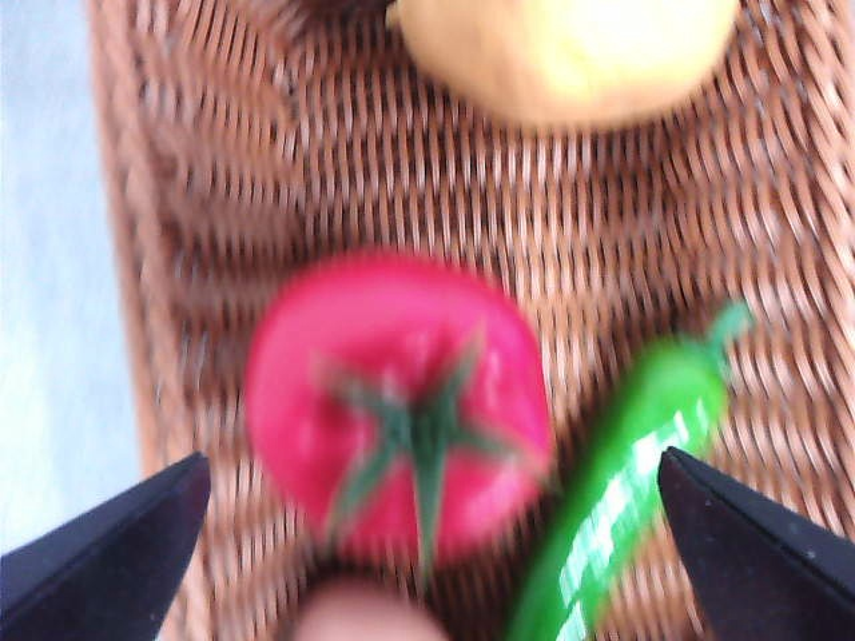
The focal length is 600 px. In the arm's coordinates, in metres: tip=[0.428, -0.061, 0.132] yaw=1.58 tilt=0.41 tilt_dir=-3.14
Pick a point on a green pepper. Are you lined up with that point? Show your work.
Green pepper: pixel (628, 488)
Where the gripper would land: (441, 450)
Offset right in the picture: about 0.057 m
Offset up in the picture: about -0.019 m
Picture right, in the arm's axes = (cos(yaw), sin(yaw)) = (cos(1.58), sin(1.58)) = (-0.009, 1.000)
Picture up, in the arm's axes = (-sin(yaw), cos(yaw)) = (-1.000, -0.009)
Move = offset right * picture right + offset up * picture up = 0.057 * (-0.009, 1.000) + (-0.019) * (-1.000, -0.009) = (0.018, 0.057) m
New position = tip + move = (0.428, -0.061) + (0.018, 0.057) = (0.446, -0.004) m
Distance to move = sqrt(0.018^2 + 0.057^2) = 0.060 m
Lined up (within 0.02 m)? 0.060 >= 0.02, so no
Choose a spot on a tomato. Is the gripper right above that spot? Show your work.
Tomato: pixel (401, 407)
Where the gripper would land: (441, 450)
Offset right in the picture: about -0.010 m
Offset up in the picture: about 0.010 m
Picture right, in the arm's axes = (cos(yaw), sin(yaw)) = (cos(1.58), sin(1.58)) = (-0.009, 1.000)
Picture up, in the arm's axes = (-sin(yaw), cos(yaw)) = (-1.000, -0.009)
Move = offset right * picture right + offset up * picture up = -0.010 * (-0.009, 1.000) + 0.010 * (-1.000, -0.009) = (-0.010, -0.010) m
New position = tip + move = (0.428, -0.061) + (-0.010, -0.010) = (0.418, -0.071) m
Distance to move = sqrt((-0.010)^2 + (-0.010)^2) = 0.014 m
Lined up (within 0.02 m)? 0.014 < 0.02, so yes
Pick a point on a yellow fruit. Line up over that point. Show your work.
Yellow fruit: pixel (568, 54)
Where the gripper would land: (441, 450)
Offset right in the picture: about 0.034 m
Offset up in the picture: about 0.100 m
Picture right, in the arm's axes = (cos(yaw), sin(yaw)) = (cos(1.58), sin(1.58)) = (-0.009, 1.000)
Picture up, in the arm's axes = (-sin(yaw), cos(yaw)) = (-1.000, -0.009)
Move = offset right * picture right + offset up * picture up = 0.034 * (-0.009, 1.000) + 0.100 * (-1.000, -0.009) = (-0.100, 0.033) m
New position = tip + move = (0.428, -0.061) + (-0.100, 0.033) = (0.328, -0.028) m
Distance to move = sqrt((-0.100)^2 + 0.033^2) = 0.105 m
Lined up before the move (within 0.02 m)? 0.105 >= 0.02, so no
